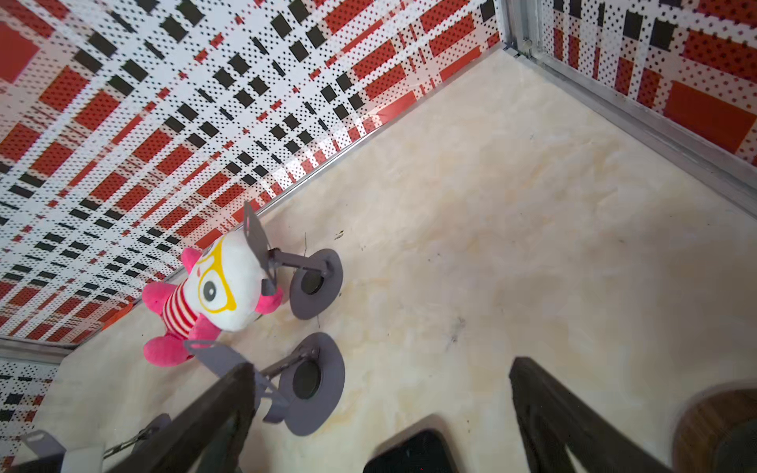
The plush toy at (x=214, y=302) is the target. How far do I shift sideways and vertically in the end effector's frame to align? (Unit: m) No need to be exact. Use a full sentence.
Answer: In the gripper's own frame, pointing the fingers straight at the plush toy at (x=214, y=302) calls for a shift of 0.19 m left and 0.12 m down.
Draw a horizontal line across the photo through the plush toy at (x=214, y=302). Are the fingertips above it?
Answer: No.
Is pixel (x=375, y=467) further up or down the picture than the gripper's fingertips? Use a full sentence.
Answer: Pixel (x=375, y=467) is further down in the picture.
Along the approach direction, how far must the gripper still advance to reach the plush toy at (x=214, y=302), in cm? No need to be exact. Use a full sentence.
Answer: The gripper's remaining advance to be level with the plush toy at (x=214, y=302) is 18 cm.
